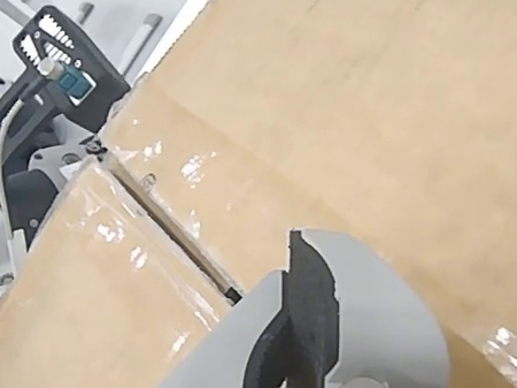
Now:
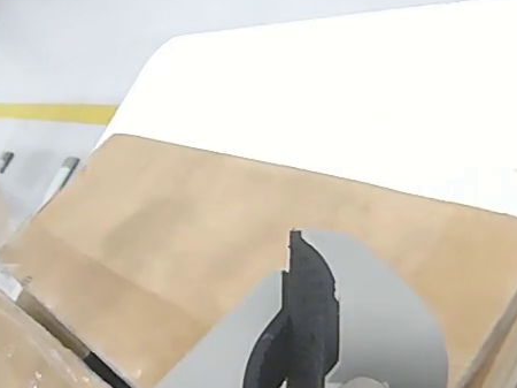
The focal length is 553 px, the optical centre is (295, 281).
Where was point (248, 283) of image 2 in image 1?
out of view
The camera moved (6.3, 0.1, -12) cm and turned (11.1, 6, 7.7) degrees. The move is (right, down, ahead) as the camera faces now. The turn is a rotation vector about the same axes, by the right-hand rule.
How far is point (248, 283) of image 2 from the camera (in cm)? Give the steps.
Same point in image 1: out of view, so can't triangulate
Depth by eye ≈ 22.8 cm
